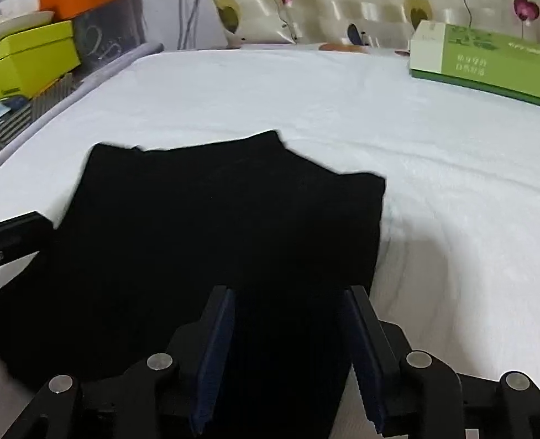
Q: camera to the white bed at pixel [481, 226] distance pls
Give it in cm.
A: 18.5 centimeters.
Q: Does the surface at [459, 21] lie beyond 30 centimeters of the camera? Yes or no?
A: Yes.
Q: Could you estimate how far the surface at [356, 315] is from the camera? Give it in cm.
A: 9.7 centimeters.
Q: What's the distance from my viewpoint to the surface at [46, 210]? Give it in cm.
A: 26.3 centimeters.
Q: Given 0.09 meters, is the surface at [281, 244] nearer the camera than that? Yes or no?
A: No.
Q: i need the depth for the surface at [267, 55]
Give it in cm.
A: 44.3 centimeters.
